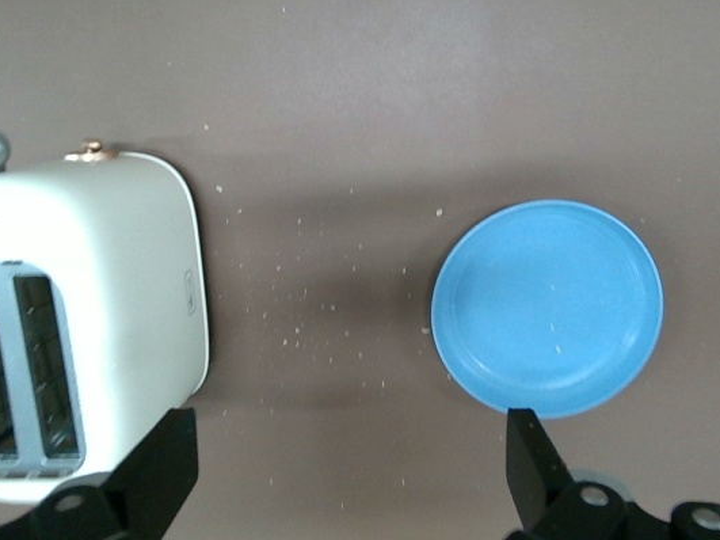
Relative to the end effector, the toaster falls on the left.
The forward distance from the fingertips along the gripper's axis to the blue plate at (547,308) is 30.4 cm.
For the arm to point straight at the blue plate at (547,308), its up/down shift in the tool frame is 4.4 cm down.
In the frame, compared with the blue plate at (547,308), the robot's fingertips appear lower.
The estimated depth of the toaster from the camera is 32.0 cm.
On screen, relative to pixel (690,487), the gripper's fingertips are higher.
